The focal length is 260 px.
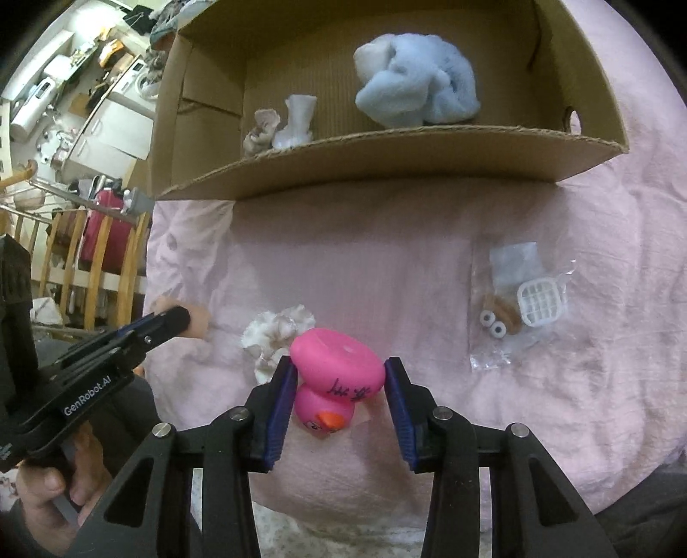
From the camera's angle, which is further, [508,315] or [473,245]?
[473,245]

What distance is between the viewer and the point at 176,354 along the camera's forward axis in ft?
0.737

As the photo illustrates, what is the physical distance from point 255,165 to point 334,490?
17.5 cm

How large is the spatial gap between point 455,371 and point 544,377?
4.8 centimetres

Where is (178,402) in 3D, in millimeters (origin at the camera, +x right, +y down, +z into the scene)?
(-148, 96, 193)

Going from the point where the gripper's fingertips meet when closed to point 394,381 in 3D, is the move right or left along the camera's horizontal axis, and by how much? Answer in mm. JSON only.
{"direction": "right", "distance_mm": 19}

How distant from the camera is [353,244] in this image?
16.6cm

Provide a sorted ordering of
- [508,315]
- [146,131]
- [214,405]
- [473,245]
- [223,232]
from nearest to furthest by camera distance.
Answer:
[508,315]
[473,245]
[214,405]
[223,232]
[146,131]

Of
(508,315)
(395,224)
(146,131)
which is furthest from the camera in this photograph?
(146,131)

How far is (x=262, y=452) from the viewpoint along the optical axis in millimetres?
63

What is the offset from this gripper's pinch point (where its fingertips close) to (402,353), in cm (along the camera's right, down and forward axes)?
(3.3, -0.5, 1.2)

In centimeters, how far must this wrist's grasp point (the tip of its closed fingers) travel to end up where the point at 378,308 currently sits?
4.3

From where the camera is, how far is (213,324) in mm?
210

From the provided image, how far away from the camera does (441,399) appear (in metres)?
0.124

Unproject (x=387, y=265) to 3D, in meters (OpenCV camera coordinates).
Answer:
(0.027, -0.019, 0.154)

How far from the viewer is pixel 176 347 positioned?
0.755 ft

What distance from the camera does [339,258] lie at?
0.555 ft

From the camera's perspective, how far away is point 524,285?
0.104m

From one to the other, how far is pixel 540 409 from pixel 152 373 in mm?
345

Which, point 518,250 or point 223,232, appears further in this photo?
point 223,232

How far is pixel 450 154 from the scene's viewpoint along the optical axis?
100 millimetres

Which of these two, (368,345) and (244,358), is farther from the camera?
(244,358)

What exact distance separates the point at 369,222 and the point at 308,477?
0.160 metres

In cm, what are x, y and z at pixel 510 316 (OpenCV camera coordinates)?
(8.3, 0.9, 11.1)

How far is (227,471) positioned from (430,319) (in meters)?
0.120

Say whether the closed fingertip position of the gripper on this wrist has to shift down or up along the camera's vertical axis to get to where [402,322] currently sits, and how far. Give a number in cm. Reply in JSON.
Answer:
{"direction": "up", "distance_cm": 2.2}

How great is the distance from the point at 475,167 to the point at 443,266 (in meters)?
0.060
